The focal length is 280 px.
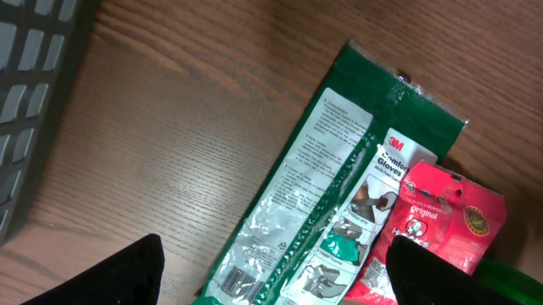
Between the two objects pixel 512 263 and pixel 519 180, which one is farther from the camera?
pixel 512 263

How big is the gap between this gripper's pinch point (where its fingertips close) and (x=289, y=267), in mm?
197

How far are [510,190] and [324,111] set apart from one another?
0.704ft

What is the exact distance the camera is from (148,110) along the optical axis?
0.823 ft

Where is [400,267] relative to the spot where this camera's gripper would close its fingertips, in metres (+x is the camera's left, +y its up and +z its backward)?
(-0.040, -0.002, 0.011)

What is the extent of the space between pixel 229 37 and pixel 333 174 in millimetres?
154

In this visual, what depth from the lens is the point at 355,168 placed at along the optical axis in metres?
0.25

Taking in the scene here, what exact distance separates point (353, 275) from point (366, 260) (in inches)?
0.81

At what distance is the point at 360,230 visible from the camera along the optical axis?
0.26 meters

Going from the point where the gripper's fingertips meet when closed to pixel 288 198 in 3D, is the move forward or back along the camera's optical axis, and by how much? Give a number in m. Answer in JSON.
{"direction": "forward", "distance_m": 0.168}

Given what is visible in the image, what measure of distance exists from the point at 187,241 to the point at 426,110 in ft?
0.87

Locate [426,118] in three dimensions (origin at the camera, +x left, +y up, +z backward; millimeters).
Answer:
(-144, 33, -258)

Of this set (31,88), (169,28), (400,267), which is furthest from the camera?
(169,28)

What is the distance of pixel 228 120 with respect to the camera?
255 millimetres

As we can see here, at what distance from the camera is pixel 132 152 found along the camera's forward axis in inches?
10.19

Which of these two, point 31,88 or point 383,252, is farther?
point 383,252

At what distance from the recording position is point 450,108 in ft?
0.85

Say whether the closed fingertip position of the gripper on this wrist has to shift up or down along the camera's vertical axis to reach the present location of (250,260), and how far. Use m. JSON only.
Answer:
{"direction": "down", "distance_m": 0.074}

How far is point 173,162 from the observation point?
26.2 cm

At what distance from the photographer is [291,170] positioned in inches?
10.12

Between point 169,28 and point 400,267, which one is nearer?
point 400,267

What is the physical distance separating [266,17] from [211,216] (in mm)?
193

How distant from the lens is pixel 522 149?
0.890ft

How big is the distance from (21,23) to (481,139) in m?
0.37

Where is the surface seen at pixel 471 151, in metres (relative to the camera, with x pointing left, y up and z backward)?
(-0.195, 0.002, -0.270)

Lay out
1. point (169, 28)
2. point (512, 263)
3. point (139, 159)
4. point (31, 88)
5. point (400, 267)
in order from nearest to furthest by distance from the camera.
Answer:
1. point (400, 267)
2. point (31, 88)
3. point (169, 28)
4. point (139, 159)
5. point (512, 263)

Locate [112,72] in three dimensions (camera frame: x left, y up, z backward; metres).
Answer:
(0.143, 0.071, -0.243)
